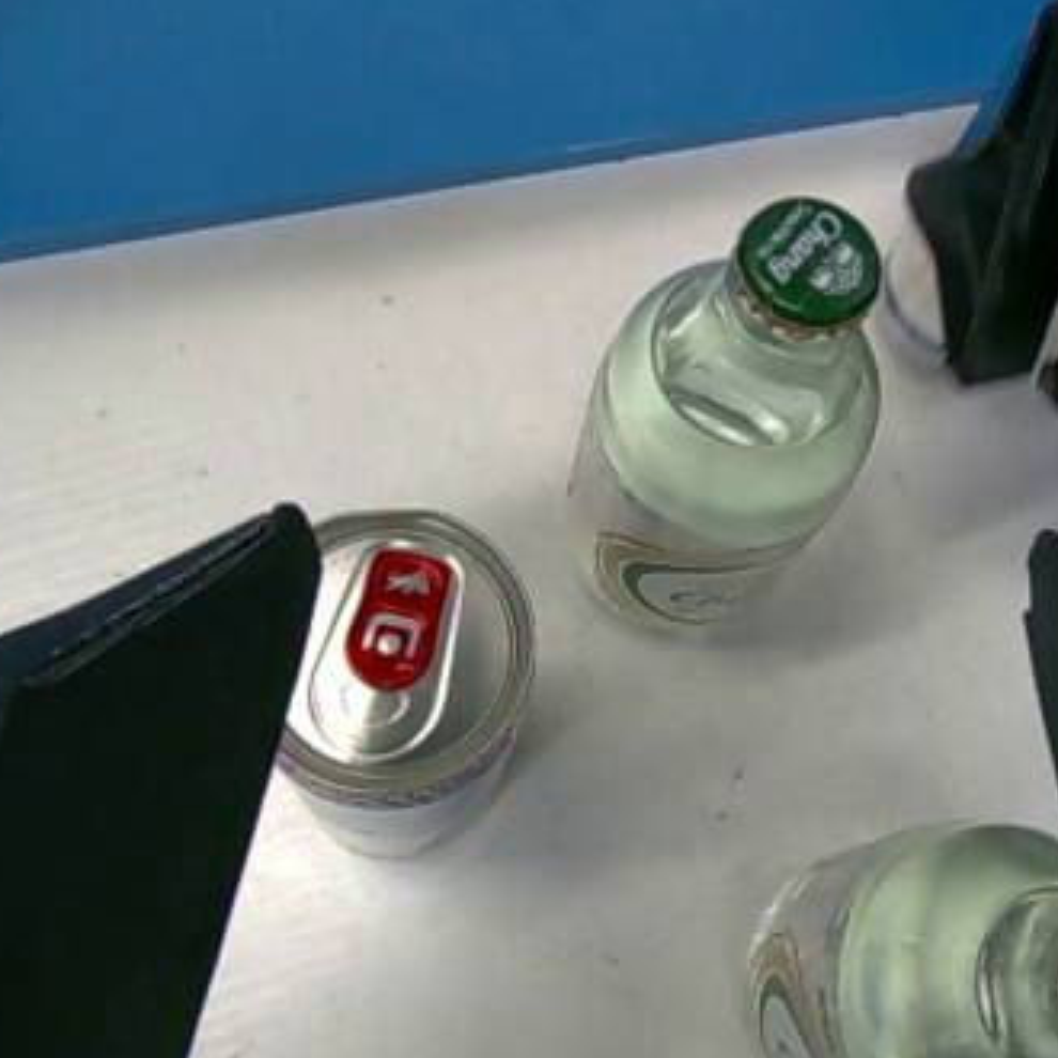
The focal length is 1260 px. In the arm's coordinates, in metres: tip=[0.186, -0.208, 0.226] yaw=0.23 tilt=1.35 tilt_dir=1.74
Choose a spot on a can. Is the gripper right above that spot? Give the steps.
Can: pixel (418, 665)
Spot straight below the gripper: (505, 812)
Error right in the image ≈ -0.027 m
Error up in the image ≈ 0.005 m
Image right, in the arm's axes = (cos(yaw), sin(yaw)) = (cos(0.23), sin(0.23)) = (0.974, 0.228)
Image up, in the arm's axes = (-sin(yaw), cos(yaw)) = (-0.228, 0.974)
Move = error right × image right + error up × image up = -0.027 × (0.974, 0.228) + 0.005 × (-0.228, 0.974) = (-0.027, -0.001) m
Target = tip + move = (0.186, -0.208) + (-0.027, -0.001) = (0.159, -0.209) m
Length of the move = √((-0.027)² + (-0.001)²) = 0.027 m
Lined up (within 0.02 m)? 0.027 ≥ 0.02, so no
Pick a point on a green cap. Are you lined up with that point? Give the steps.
Green cap: pixel (809, 267)
Spot straight below the gripper: (505, 812)
Error right in the image ≈ 0.034 m
Error up in the image ≈ 0.073 m
Image right, in the arm's axes = (cos(yaw), sin(yaw)) = (cos(0.23), sin(0.23)) = (0.974, 0.228)
Image up, in the arm's axes = (-sin(yaw), cos(yaw)) = (-0.228, 0.974)
Move = error right × image right + error up × image up = 0.034 × (0.974, 0.228) + 0.073 × (-0.228, 0.974) = (0.016, 0.079) m
Target = tip + move = (0.186, -0.208) + (0.016, 0.079) = (0.202, -0.129) m
Length of the move = √(0.016² + 0.079²) = 0.081 m
Lined up (within 0.02 m)? 0.081 ≥ 0.02, so no
